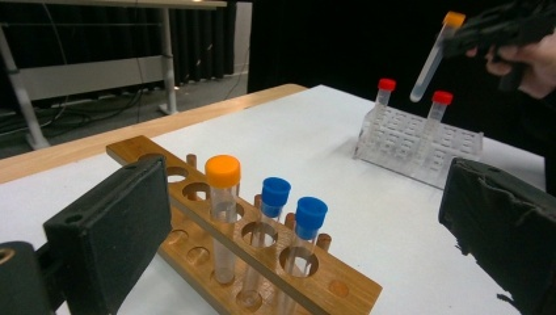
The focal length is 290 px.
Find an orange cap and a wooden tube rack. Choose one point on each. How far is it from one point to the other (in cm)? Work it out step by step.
Orange cap: pixel (223, 168), depth ≈ 16.6 cm
Wooden tube rack: pixel (336, 292), depth ≈ 15.1 cm
Gap in the image plane ≈ 9.0 cm
Depth gap = 16.6 - 15.1 = 1.5 cm
Distance = √(gap in the image plane² + depth gap²) = √(9.0² + 1.5²) = 9.1 cm
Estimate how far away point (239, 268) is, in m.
0.237
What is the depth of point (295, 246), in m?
0.161
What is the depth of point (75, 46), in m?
1.642
